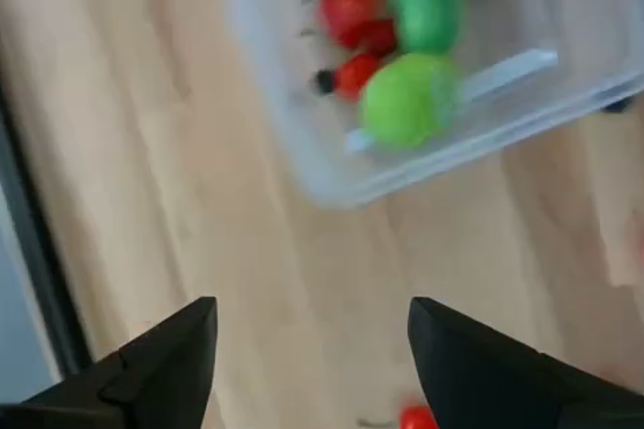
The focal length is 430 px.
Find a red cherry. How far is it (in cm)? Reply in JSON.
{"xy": [417, 422], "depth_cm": 28.1}
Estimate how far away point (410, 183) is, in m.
0.263
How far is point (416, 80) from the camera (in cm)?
21.0
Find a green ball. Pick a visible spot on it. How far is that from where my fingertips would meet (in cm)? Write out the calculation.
Where the fingertips would meet: at (322, 320), depth ~ 11.0 cm
Green ball: at (408, 106), depth ~ 21.1 cm
Forward = object depth - fingertip depth = 21.1 - 11.0 = 10.1 cm
Right of the fingertips ~ 5.1 cm
Down from the fingertips ~ -8.7 cm
Distance = sqrt(forward**2 + right**2 + down**2) = sqrt(10.1**2 + 5.1**2 + (-8.7)**2) = 14.3 cm
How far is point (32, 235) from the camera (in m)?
0.320
